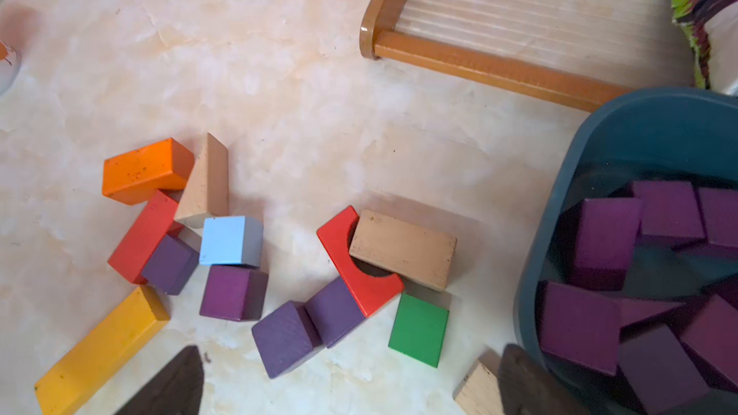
If the light blue cube at pixel (233, 235) slides right in the image, does the sideways gap between it and the green cube at pixel (417, 329) get smaller?
Answer:
Yes
With a dark bar growing down from the image's top, would the light blue cube at pixel (233, 235) stay uncovered longer than the green cube at pixel (417, 329)?
Answer:
No
Filling the blank in 'the green cube at pixel (417, 329) is to the ___ of the light blue cube at pixel (233, 235)', which word makes it true, left or right?
Answer:
Right
